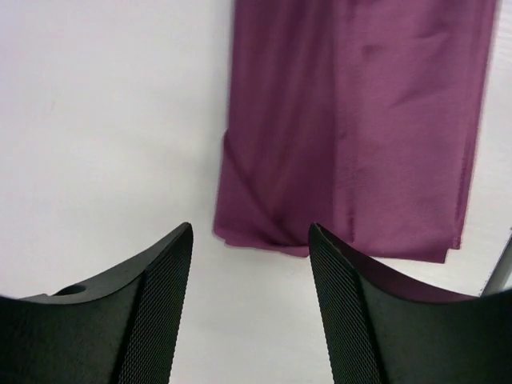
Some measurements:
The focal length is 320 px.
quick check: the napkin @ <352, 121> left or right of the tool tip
right
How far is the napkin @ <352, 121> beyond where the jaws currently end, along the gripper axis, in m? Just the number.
0.086
